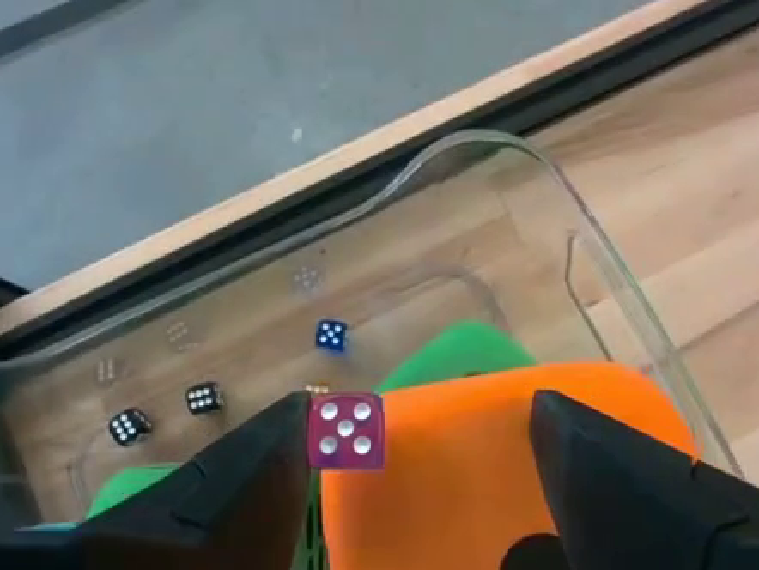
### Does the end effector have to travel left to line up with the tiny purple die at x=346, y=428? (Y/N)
Y

